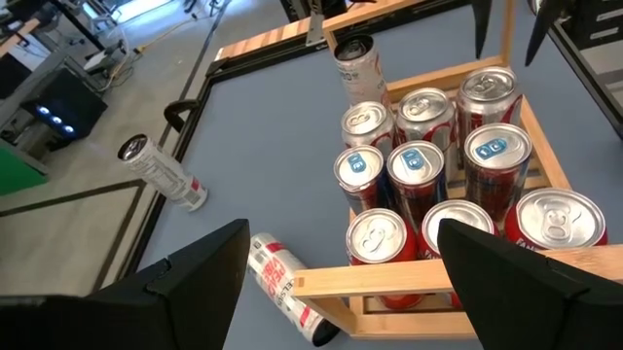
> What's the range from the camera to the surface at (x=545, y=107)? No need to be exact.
The distance between the lens and the surface at (x=545, y=107) is 0.45 meters.
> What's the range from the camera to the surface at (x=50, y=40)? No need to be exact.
The distance between the lens and the surface at (x=50, y=40) is 3.25 meters.
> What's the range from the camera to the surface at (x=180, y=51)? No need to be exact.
The distance between the lens and the surface at (x=180, y=51) is 3.54 meters.
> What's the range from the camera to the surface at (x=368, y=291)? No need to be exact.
The distance between the lens and the surface at (x=368, y=291) is 0.22 meters.
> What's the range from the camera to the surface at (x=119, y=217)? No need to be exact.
The distance between the lens and the surface at (x=119, y=217) is 2.11 meters.
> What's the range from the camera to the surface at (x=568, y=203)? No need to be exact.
The distance between the lens and the surface at (x=568, y=203) is 0.24 meters.
